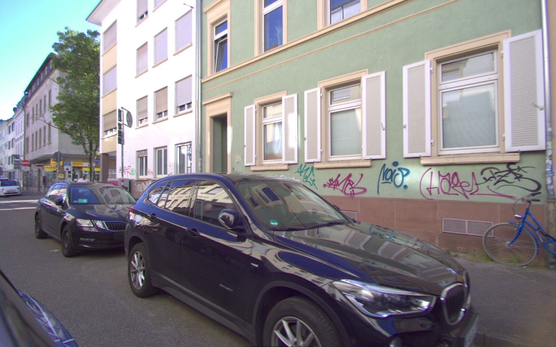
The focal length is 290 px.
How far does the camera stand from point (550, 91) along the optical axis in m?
4.42

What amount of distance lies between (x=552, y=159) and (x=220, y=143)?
30.3 feet

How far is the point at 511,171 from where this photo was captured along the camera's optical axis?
4.82 m

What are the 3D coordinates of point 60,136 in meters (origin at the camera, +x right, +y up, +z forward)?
(-20.12, 3.27, 27.20)

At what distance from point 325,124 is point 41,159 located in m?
32.7

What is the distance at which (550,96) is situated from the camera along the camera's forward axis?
14.5ft

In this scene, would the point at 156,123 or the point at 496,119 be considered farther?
the point at 156,123

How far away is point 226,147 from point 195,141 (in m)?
1.24

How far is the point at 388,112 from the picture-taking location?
20.4ft

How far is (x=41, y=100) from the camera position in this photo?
33.2 meters

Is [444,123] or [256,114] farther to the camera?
[256,114]

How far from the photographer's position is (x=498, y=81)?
510 cm

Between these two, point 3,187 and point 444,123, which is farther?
point 3,187

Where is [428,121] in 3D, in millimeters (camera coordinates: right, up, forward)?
(3020, 965, 5649)

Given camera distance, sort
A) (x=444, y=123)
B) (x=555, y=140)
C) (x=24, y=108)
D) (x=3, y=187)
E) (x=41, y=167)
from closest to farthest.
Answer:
(x=555, y=140) < (x=444, y=123) < (x=3, y=187) < (x=41, y=167) < (x=24, y=108)

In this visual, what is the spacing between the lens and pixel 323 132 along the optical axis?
7.32 meters

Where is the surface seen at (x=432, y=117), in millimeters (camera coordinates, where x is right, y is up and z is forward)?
(3082, 1043, 5598)

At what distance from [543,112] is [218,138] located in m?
9.11

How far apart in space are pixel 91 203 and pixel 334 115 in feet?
19.5

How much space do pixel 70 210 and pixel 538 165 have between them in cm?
850

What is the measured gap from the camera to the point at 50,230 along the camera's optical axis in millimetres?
6541

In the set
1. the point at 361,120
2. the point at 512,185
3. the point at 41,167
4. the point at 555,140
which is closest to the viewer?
the point at 555,140

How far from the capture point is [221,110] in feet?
33.4
